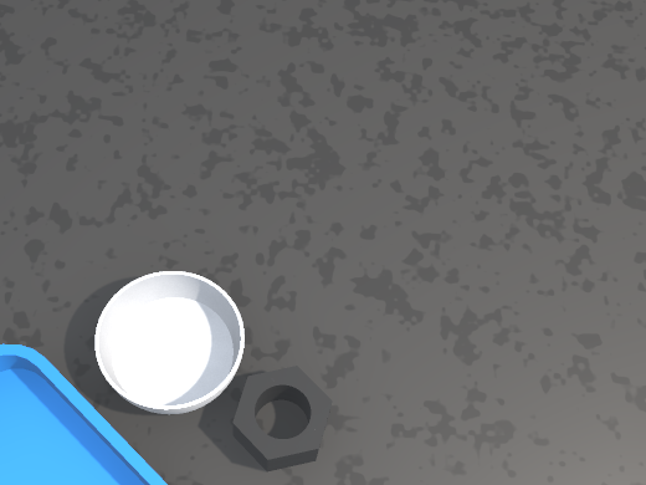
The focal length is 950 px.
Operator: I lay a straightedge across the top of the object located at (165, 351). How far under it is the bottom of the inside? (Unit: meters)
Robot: 0.018 m.
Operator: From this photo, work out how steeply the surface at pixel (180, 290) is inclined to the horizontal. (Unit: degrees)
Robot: 75°.
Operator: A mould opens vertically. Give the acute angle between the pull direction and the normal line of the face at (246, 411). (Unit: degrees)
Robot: 0°.
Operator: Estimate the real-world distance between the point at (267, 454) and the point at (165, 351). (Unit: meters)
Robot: 0.074 m.
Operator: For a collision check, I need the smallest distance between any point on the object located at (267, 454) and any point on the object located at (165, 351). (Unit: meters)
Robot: 0.006 m.
